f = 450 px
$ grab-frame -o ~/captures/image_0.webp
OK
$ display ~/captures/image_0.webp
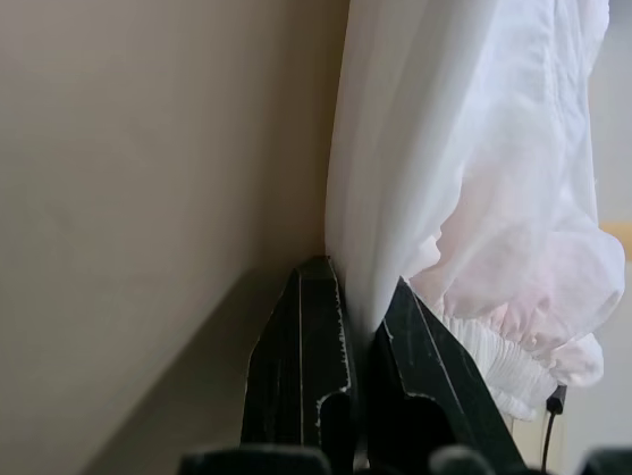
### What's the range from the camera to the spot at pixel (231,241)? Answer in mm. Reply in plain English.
Its depth is about 82 millimeters.

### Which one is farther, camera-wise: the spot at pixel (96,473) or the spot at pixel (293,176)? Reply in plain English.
My answer is the spot at pixel (293,176).

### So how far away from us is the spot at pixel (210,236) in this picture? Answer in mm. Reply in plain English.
That's 79 millimeters.

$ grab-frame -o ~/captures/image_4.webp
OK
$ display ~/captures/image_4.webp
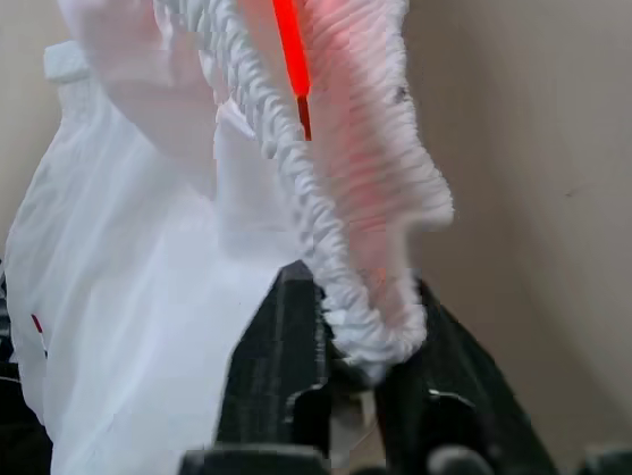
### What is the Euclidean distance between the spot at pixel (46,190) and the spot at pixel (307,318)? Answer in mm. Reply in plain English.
Straight line: 212 millimeters.

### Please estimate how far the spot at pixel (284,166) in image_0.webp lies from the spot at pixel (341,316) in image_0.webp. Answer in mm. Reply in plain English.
37 millimeters

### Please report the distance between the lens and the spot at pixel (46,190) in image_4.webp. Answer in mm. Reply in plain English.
Maybe 224 millimeters.

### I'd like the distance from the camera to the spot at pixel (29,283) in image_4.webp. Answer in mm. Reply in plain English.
223 millimeters.

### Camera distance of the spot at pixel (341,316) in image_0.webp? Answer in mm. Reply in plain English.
About 67 millimeters from the camera.

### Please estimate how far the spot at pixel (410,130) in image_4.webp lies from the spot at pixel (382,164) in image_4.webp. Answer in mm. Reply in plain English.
Straight line: 8 millimeters.

